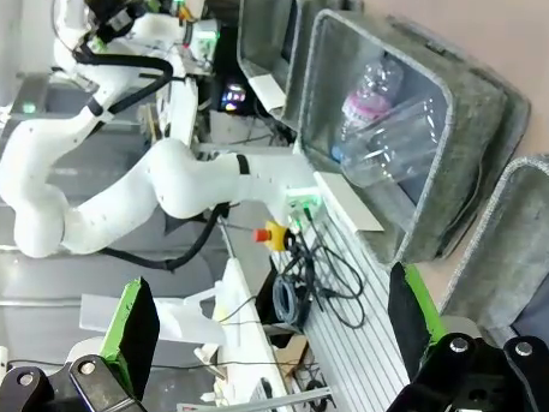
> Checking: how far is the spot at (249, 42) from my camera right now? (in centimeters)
86 centimeters
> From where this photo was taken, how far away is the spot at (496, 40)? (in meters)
0.38 meters
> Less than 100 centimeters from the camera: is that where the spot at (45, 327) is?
nope
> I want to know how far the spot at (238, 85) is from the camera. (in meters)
2.65 meters
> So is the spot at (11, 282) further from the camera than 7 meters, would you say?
nope
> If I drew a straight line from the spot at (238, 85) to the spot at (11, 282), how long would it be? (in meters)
2.50 meters
